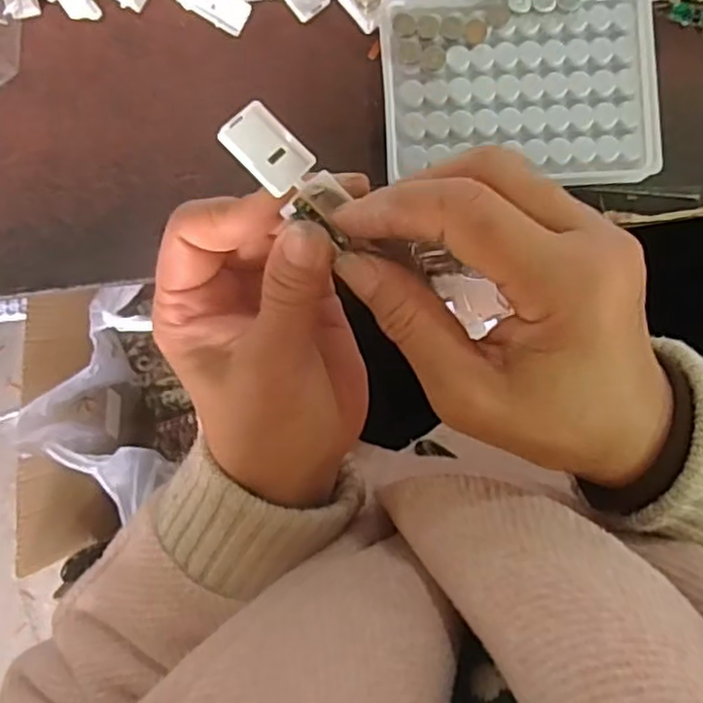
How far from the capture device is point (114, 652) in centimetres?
30.8

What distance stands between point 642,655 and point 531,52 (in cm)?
26.2

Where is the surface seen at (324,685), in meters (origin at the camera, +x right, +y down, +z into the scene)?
(-0.008, 0.102, 0.227)

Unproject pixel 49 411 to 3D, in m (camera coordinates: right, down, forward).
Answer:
(-0.318, 0.058, 0.764)

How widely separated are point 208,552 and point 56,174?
208 millimetres

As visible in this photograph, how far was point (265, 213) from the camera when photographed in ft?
0.731

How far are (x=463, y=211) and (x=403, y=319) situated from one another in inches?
1.61

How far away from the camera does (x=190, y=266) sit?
24.5 centimetres

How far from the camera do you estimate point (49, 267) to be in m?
0.364

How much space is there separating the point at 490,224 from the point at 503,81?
0.165 metres

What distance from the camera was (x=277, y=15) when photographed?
351 millimetres

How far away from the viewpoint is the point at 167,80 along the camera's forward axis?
14.15 inches

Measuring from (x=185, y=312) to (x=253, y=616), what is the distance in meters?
0.111

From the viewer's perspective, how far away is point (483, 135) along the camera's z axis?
1.073 feet

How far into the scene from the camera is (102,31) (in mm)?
356

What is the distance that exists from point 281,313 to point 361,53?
0.614 feet

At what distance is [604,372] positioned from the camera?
0.207m

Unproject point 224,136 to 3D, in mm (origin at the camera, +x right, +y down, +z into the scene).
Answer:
(-38, -66, 209)
